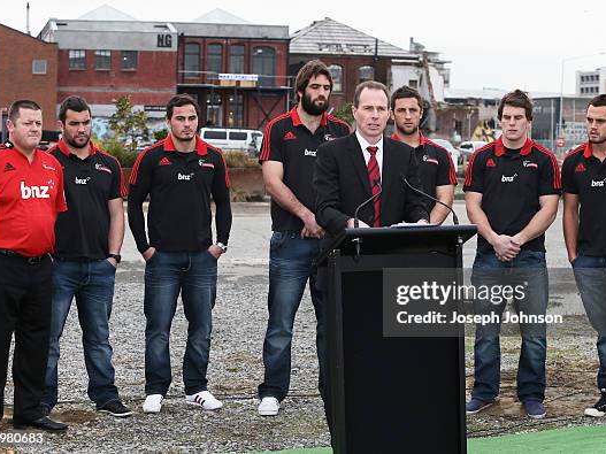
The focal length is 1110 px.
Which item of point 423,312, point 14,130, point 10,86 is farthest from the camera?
point 10,86

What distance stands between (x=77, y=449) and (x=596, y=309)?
345cm

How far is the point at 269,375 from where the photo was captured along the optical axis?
7442 mm

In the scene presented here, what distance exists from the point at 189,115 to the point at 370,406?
10.0ft

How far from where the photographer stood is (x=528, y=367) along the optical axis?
24.3ft

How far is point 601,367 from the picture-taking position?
7.40m

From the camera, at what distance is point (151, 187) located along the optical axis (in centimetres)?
751

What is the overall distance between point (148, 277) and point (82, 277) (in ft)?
1.65

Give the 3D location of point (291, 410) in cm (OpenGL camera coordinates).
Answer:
(-8, -124, -745)

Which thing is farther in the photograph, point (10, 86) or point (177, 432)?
point (10, 86)

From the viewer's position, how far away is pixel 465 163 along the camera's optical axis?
165 ft

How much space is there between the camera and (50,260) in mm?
6829

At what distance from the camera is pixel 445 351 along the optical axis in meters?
5.14

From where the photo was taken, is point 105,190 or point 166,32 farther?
point 166,32

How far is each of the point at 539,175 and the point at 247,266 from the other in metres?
9.82

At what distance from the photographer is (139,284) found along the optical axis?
1475 centimetres

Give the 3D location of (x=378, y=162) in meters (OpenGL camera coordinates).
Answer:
(0.42, 0.36, -6.16)

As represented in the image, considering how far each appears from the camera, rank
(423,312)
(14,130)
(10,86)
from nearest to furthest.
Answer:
(423,312) → (14,130) → (10,86)

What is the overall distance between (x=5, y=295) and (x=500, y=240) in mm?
3146

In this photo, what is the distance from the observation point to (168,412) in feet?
24.2

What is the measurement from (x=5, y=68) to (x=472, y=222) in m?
67.8

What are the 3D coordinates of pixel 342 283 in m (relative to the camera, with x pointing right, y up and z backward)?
(0.18, -0.26, -5.06)
